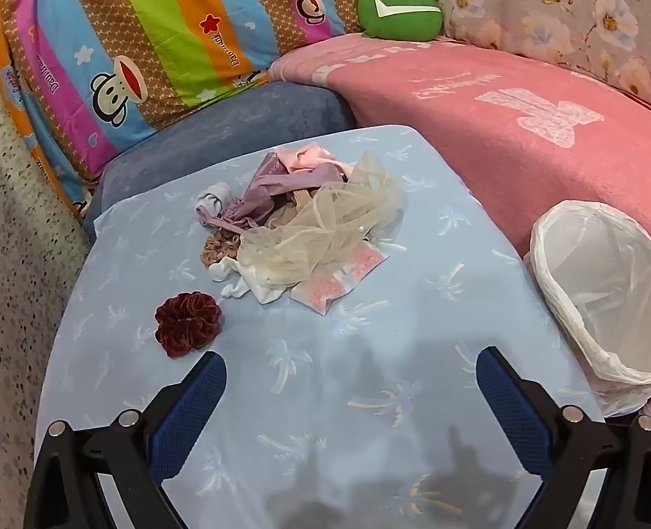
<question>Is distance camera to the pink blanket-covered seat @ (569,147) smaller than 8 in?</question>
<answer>No</answer>
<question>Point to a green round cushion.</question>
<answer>(402,11)</answer>
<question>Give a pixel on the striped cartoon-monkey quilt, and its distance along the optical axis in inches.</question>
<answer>(146,38), 24 in</answer>
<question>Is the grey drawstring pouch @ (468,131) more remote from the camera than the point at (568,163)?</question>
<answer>Grey drawstring pouch not visible</answer>
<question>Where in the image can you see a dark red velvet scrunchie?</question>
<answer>(187,322)</answer>
